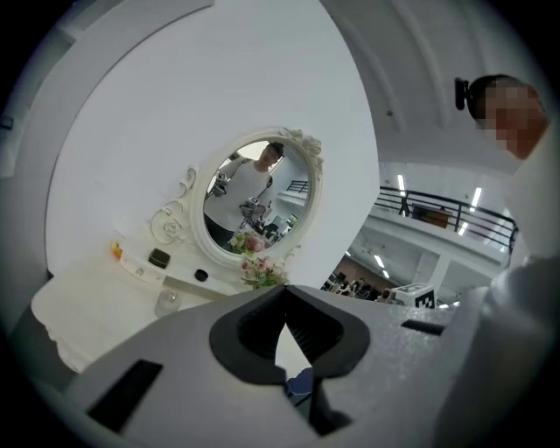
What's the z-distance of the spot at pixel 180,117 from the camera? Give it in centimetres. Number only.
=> 33
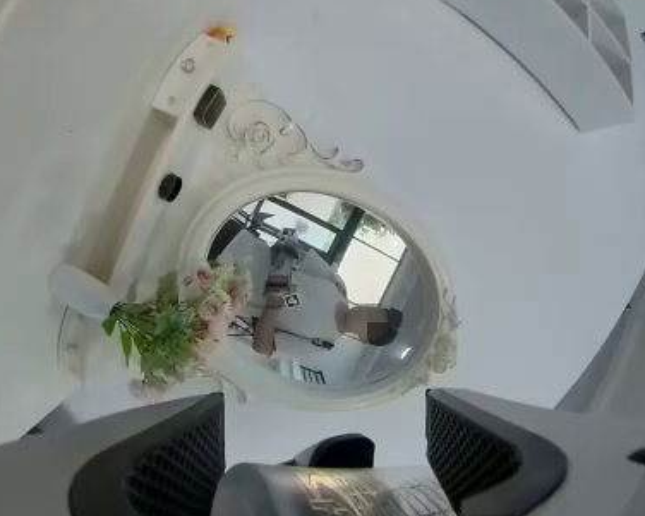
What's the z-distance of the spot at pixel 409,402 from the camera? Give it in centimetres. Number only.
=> 62
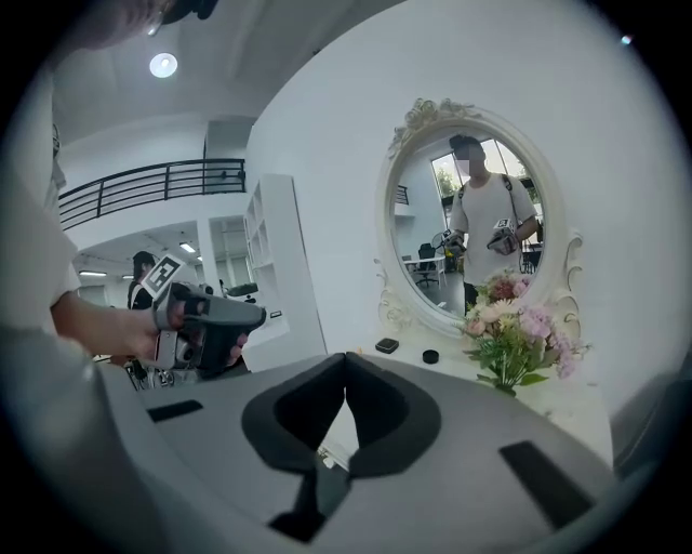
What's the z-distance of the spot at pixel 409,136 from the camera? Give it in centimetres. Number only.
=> 37
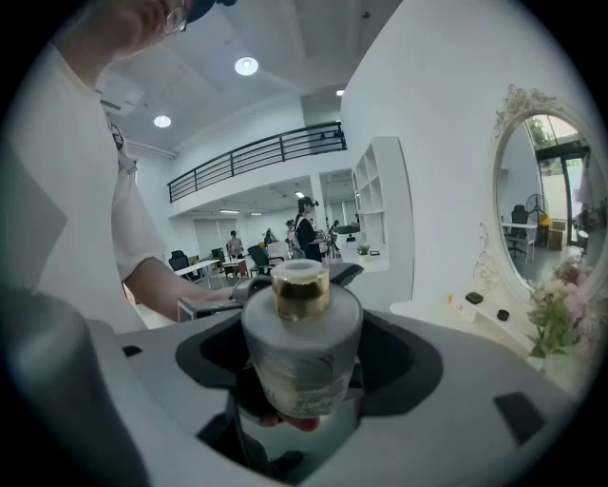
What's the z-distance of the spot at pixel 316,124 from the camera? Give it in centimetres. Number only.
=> 327
